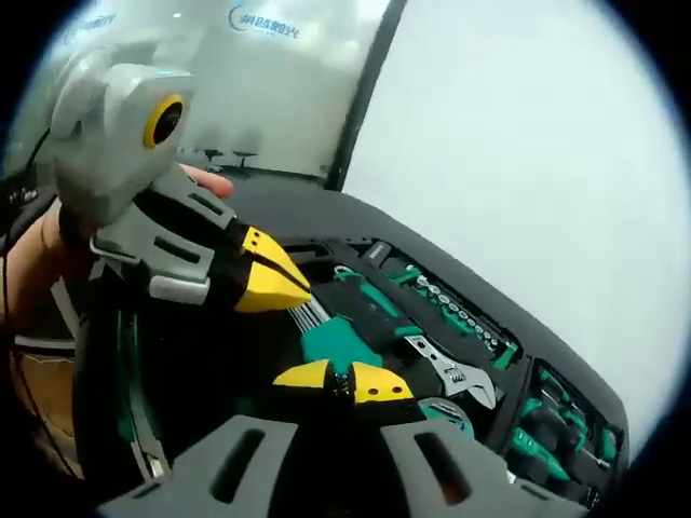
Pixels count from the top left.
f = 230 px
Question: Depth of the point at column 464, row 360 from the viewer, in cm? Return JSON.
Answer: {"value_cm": 16.5}

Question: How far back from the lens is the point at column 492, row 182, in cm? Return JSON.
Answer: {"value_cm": 44.2}

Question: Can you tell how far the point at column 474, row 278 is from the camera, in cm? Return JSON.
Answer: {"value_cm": 41.9}

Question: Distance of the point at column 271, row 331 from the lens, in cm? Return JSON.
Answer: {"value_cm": 14.5}

